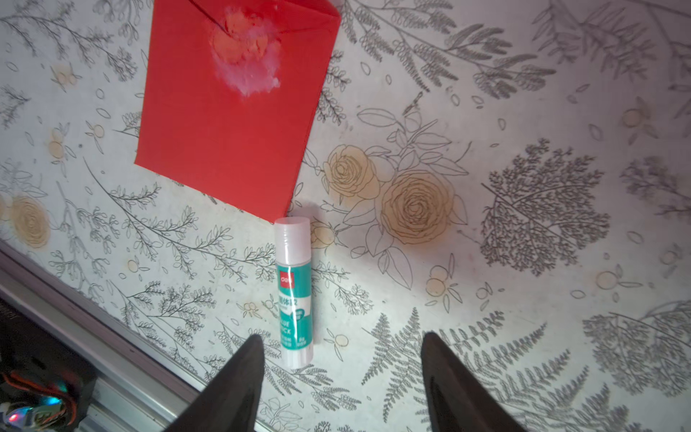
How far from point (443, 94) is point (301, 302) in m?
0.124

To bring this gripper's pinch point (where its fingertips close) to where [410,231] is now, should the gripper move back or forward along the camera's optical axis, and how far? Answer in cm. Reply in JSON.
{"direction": "forward", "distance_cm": 3.4}

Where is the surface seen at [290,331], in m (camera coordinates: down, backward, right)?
(0.063, -0.138, -0.029)

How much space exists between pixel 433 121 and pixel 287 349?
14.0 cm

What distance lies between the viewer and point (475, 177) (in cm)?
12.1

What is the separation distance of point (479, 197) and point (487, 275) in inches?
1.53

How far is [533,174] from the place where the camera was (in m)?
0.115

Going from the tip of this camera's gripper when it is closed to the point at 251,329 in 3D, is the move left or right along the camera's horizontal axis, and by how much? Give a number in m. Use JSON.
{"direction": "left", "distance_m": 0.061}

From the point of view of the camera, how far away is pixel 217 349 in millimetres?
172

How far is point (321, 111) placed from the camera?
12.9 centimetres

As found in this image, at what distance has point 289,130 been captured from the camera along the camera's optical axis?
0.135 meters

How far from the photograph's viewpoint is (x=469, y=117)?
0.383ft

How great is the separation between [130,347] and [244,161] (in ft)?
0.572

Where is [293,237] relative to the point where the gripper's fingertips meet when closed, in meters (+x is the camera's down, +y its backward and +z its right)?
(-0.039, -0.031, -0.025)

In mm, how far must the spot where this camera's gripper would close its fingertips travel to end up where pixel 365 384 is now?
73

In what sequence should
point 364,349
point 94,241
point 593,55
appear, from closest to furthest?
point 593,55
point 364,349
point 94,241

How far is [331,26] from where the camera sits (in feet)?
0.404

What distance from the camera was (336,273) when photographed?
141 mm

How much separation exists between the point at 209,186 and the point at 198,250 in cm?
4.3

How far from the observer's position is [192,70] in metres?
0.141

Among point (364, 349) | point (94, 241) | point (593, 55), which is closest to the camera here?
point (593, 55)

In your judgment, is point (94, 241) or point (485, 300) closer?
point (485, 300)

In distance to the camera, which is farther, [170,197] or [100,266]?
[100,266]

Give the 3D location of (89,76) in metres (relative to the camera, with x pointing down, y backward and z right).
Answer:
(-0.081, -0.155, -0.161)

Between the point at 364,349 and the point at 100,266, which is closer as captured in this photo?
the point at 364,349

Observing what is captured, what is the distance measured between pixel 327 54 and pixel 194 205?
11.8 cm

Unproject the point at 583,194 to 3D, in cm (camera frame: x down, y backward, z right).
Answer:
(-0.7, -11.1, 11.1)
